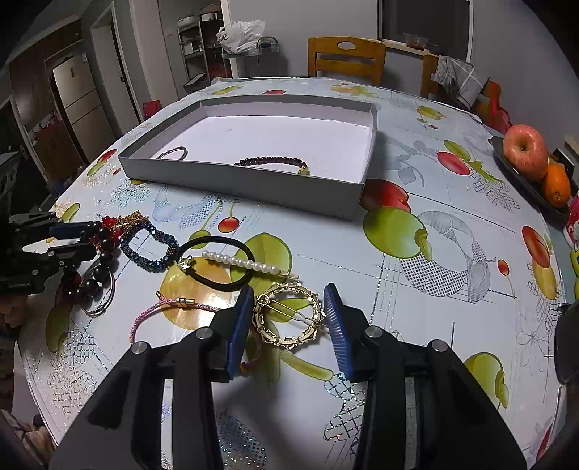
Moving the center of a region of interest from the apple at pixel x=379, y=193 over to the gold round hair clip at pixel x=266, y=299, is the horizontal move to the left or right? -> left
If the gold round hair clip and the apple were accidentally swapped, on which side of the apple would the gold round hair clip then be, left or right? -> right
Which of the gold round hair clip or the apple leaves more empty space between itself and the bottom of the image? -> the apple
In OpenGL-style texture coordinates with v = 0 at the bottom of the image, which has the greater v, the apple or the gold round hair clip? -> the apple
